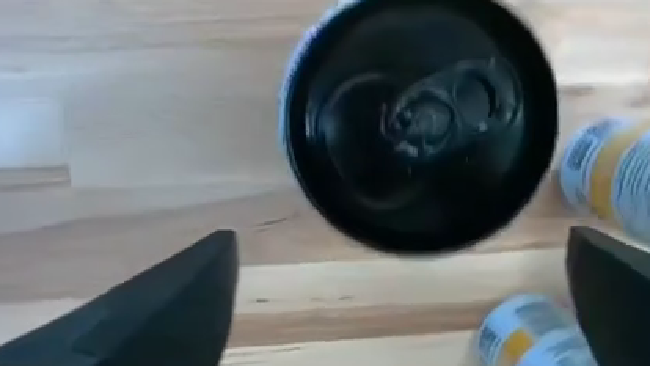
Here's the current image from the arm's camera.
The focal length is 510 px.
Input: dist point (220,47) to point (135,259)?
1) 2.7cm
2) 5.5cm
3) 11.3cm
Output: 3) 11.3cm
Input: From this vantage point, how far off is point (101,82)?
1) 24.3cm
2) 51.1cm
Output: 1) 24.3cm
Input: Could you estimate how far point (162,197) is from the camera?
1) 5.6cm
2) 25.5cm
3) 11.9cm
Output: 2) 25.5cm
